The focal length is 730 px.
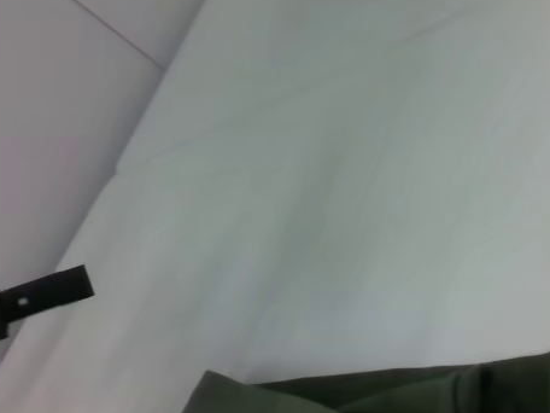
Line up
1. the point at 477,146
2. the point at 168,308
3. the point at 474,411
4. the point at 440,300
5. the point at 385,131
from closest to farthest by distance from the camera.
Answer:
the point at 474,411, the point at 440,300, the point at 477,146, the point at 385,131, the point at 168,308

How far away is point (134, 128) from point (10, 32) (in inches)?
7.69

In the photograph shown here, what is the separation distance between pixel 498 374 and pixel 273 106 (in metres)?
0.420

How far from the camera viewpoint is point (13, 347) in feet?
2.805

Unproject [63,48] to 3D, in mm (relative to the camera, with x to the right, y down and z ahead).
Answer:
(-276, -207, 980)

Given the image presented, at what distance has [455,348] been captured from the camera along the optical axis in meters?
0.327

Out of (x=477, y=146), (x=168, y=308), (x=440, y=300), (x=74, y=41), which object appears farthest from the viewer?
(x=74, y=41)

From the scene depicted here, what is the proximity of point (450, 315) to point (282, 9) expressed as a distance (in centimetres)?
53.7

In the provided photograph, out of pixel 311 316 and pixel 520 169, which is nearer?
pixel 520 169

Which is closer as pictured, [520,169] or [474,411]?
[474,411]

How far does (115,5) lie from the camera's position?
1.029 metres

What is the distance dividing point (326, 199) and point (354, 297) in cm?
10.3

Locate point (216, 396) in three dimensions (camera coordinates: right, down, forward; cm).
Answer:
(-2.9, 9.6, 37.5)

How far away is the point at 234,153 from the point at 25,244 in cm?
38.7

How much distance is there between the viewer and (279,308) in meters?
0.460

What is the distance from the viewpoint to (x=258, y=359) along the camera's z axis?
0.446 m

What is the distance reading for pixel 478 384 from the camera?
0.287 m

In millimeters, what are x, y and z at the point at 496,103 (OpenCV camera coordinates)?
(125, -58, 407)

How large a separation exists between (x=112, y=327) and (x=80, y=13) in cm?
51.3

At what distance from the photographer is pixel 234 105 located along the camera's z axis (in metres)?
0.745

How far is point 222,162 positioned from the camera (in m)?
0.681

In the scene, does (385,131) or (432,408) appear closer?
(432,408)

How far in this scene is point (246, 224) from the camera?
56.7 cm
